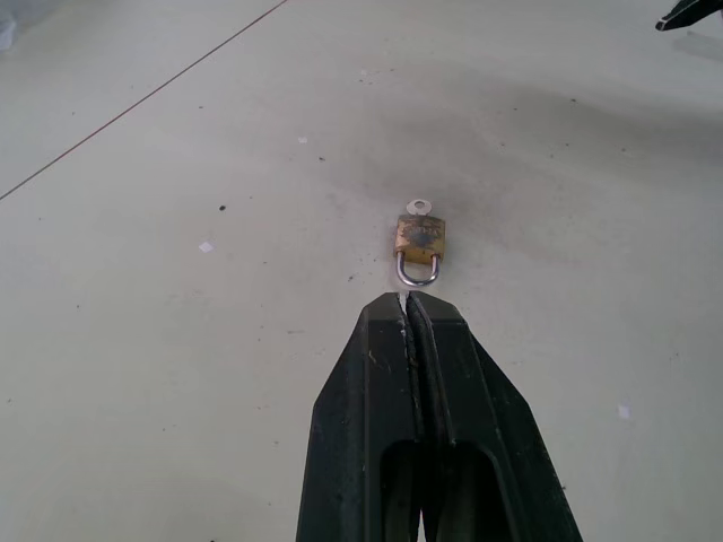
- Between the point at [98, 335] and the point at [236, 142], which is further from where the shot was taken? Return JSON.
- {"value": "point at [236, 142]"}
- Who is nearer to the camera, the point at [49, 352] or the point at [525, 235]? Return JSON.
- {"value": "point at [49, 352]"}
- nearer the camera? the point at [367, 172] or the point at [411, 269]
Return JSON.
- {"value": "point at [411, 269]"}
- What is the depth value of the point at [342, 189]? Report lengths in cm. Round it. Return JSON.
- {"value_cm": 24}
- how far is the point at [98, 335] from the point at [236, 142] in real life
Report lengths in cm. Round it. Return JSON.
- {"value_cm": 13}
